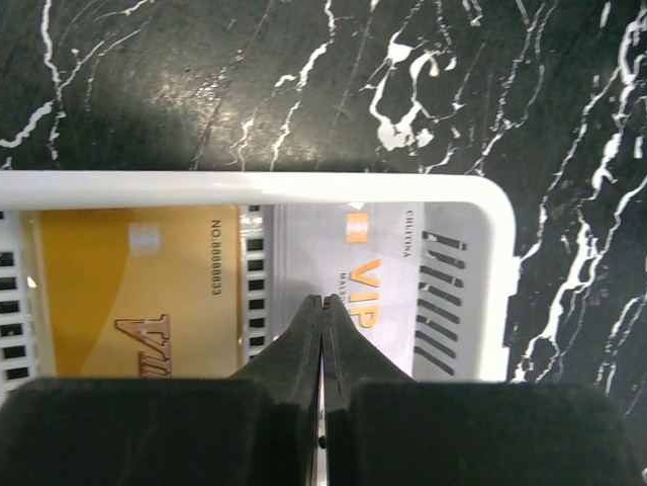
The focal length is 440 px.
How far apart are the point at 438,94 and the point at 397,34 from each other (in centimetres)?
2.8

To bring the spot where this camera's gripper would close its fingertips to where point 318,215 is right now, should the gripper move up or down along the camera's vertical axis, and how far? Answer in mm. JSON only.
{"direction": "up", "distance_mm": 31}

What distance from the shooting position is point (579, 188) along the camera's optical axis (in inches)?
8.44

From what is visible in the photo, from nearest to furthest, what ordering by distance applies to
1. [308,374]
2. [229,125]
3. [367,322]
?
[308,374] → [229,125] → [367,322]

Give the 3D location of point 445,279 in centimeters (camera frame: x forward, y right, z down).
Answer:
(17.0, 4.7, 1.4)

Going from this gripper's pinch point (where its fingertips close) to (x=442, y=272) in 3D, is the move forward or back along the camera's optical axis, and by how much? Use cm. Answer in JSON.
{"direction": "forward", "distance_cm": 2.2}

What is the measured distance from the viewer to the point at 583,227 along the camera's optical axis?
22.1 cm

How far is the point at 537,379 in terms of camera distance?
23.3 centimetres

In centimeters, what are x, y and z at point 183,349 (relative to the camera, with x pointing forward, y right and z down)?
(14.4, -4.6, 3.5)

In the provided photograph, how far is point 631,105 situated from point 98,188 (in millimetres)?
240

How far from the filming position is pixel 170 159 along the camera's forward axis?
0.477 ft

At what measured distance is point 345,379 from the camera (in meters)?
0.08

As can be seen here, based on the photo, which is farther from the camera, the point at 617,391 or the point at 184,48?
the point at 617,391

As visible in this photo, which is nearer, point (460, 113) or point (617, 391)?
point (460, 113)

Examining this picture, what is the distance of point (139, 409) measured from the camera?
3.2 cm

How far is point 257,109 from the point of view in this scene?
5.99 inches

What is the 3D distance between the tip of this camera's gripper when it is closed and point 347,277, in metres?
0.02

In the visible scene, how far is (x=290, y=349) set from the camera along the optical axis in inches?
3.76

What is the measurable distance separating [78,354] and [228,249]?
55 mm

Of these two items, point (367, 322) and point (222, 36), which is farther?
point (367, 322)

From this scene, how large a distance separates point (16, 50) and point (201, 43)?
5.2cm

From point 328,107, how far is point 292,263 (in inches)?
2.30

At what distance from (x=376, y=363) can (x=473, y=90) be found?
0.453ft

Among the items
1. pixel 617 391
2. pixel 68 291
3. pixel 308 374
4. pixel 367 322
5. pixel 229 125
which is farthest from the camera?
pixel 617 391

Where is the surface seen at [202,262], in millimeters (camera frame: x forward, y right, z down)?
(140, -38, 6)

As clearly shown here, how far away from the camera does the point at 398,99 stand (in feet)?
0.56

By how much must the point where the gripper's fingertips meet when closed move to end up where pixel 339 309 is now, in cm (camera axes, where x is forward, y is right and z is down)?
(-2.1, 0.5, -0.1)
